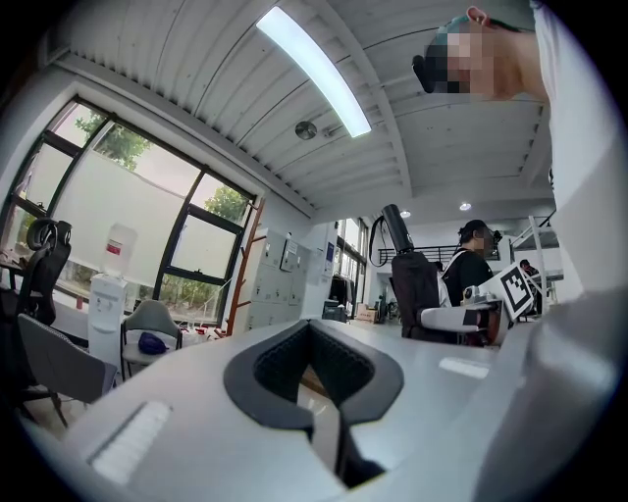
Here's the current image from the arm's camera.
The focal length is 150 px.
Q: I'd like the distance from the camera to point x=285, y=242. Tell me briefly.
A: Depth: 2.04 m.
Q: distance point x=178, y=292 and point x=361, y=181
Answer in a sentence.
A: I'd say 3.14 m.
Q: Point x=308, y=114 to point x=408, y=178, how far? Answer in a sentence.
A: I'd say 1.51 m.
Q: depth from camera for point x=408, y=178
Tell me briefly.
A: About 1.70 m.
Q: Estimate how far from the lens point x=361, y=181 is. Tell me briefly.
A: Depth: 2.22 m.
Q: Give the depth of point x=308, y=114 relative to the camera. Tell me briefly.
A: Approximately 1.30 m.
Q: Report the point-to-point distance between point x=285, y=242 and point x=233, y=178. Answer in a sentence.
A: It's about 1.36 m.
